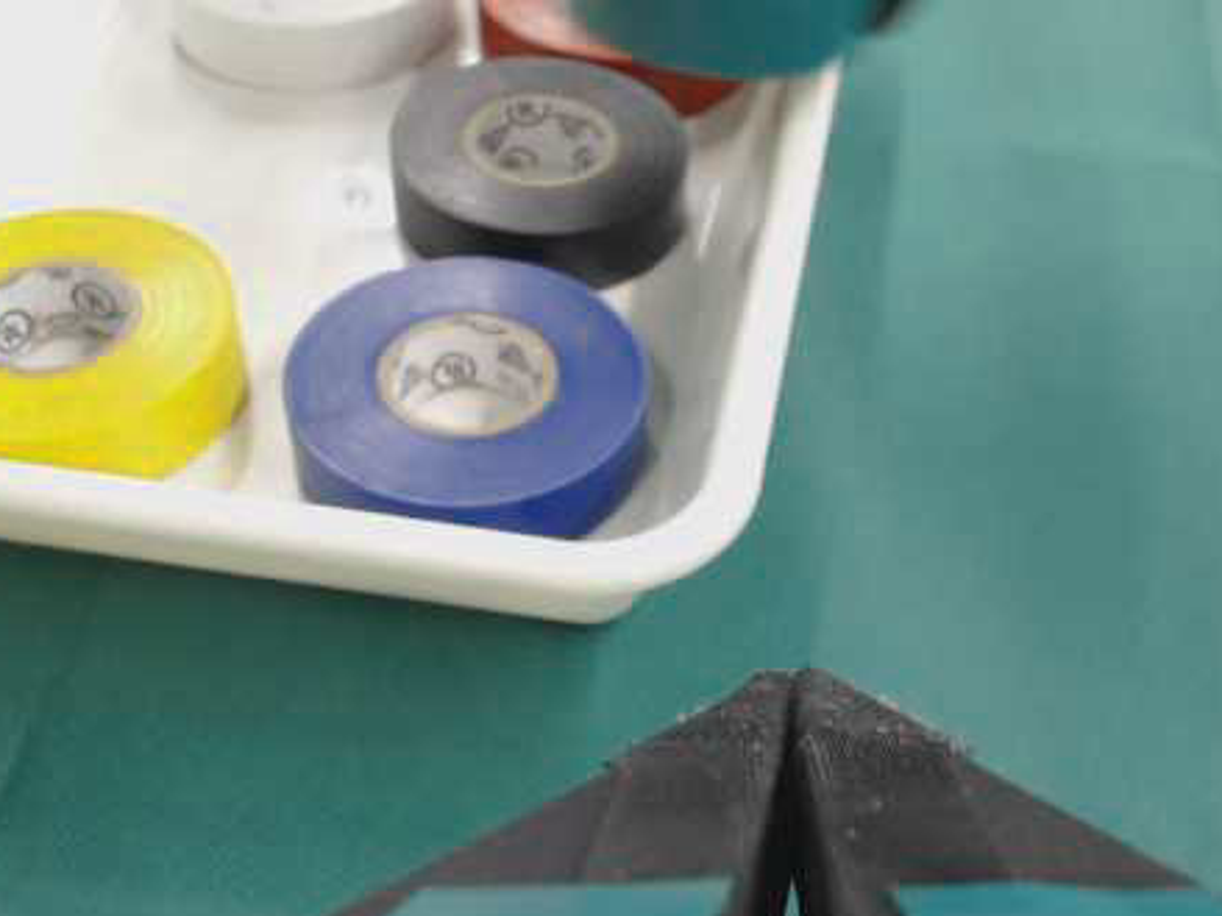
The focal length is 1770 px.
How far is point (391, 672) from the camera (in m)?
0.31
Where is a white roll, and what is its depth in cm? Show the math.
Pixel: (268, 43)
Opposite edges: (182, 45), (438, 45)
Span in pixels = 438 − 182 = 256 px
True span ≈ 6.0 cm
Distance = focal length × true span / span in pixels = 1770 × 6.0 / 256 = 41.5 cm
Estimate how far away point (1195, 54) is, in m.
0.47
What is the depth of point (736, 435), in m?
0.30
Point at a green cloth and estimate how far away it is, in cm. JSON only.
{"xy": [1215, 458], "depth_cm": 36.2}
